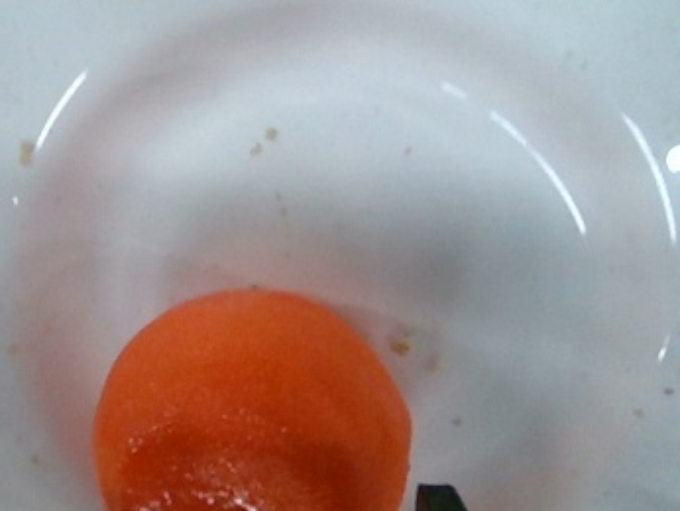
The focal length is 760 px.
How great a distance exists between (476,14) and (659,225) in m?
0.064

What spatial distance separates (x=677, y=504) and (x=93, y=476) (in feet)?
0.486

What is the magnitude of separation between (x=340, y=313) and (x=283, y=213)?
3.1 cm

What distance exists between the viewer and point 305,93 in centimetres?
18.3

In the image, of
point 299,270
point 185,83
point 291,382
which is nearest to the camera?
point 291,382

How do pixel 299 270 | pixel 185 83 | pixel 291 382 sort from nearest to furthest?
pixel 291 382
pixel 185 83
pixel 299 270

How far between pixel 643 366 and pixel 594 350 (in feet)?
0.037

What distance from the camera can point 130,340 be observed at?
18.4 centimetres

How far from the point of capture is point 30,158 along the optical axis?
17.7 cm

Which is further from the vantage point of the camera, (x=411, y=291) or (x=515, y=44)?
(x=411, y=291)

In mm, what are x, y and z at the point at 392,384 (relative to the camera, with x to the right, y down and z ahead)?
(13, 33, 201)

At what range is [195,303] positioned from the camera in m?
0.184

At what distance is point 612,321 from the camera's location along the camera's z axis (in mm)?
196

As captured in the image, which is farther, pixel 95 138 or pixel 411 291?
pixel 411 291

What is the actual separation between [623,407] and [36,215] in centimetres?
15.3

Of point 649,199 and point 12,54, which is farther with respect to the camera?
point 649,199

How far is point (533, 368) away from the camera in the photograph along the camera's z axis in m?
0.205

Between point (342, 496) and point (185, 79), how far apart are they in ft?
0.327

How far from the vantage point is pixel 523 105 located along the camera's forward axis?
0.591 feet

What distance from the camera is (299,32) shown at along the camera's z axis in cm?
17.3

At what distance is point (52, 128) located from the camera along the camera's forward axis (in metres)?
0.175

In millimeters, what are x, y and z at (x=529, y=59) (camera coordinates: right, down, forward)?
(41, -44, 173)

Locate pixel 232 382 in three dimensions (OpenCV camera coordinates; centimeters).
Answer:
(-2.2, 2.6, 15.5)
